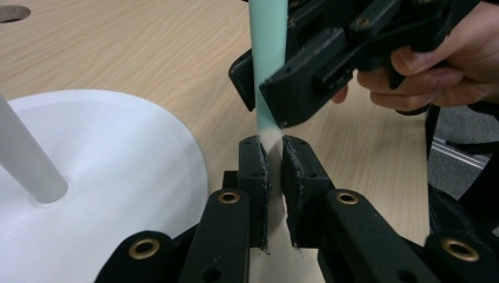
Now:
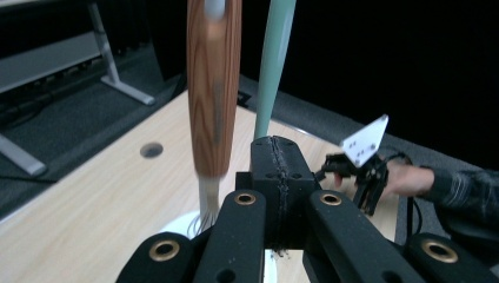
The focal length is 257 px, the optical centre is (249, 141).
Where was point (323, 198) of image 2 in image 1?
on the gripper
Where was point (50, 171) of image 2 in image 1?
out of view
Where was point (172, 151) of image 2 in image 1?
[46, 18]
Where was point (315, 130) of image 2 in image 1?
hidden
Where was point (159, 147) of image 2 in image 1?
[24, 11]
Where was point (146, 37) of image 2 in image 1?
out of view
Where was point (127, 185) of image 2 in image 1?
out of view
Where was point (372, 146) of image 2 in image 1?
out of view
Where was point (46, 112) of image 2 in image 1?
out of view
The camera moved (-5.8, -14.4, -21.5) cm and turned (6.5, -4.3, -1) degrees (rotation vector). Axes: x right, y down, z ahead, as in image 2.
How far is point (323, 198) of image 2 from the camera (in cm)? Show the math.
Same point in image 1: it moves with the camera, so can't triangulate
Estimated depth ≈ 7.3 cm
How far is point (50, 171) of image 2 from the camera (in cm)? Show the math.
Same point in image 1: out of view, so can't triangulate
Estimated depth ≈ 133.0 cm
